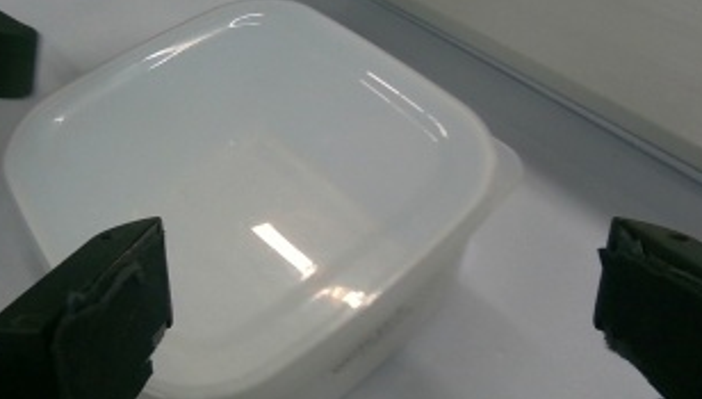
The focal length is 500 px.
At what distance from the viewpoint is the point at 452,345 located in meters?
0.166

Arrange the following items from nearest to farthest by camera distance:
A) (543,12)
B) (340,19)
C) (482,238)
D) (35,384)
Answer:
1. (35,384)
2. (482,238)
3. (543,12)
4. (340,19)

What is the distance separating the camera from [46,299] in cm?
6.2

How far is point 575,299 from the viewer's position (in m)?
0.172

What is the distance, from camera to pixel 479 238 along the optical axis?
189 mm

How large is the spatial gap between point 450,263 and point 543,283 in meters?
0.033

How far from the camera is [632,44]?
0.227m

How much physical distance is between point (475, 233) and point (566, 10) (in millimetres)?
132

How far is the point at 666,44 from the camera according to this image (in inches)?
8.88

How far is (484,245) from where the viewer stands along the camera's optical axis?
187 mm

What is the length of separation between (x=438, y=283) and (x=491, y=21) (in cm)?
13.8

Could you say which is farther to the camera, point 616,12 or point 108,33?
point 108,33

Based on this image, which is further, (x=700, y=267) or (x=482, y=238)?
(x=482, y=238)

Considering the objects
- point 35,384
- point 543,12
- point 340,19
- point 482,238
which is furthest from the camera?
point 340,19

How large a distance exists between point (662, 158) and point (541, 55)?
67 mm

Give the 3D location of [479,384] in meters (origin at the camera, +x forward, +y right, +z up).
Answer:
(0.158, 0.041, -0.059)

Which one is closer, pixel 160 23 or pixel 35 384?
pixel 35 384

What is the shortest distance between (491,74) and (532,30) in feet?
0.087

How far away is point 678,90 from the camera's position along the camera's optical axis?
0.208 m

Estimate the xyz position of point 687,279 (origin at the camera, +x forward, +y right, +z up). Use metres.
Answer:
(0.074, 0.050, -0.012)

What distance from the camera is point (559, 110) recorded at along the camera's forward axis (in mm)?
227

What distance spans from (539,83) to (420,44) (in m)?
0.066

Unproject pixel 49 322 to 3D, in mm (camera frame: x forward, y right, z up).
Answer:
(57, -36, -14)
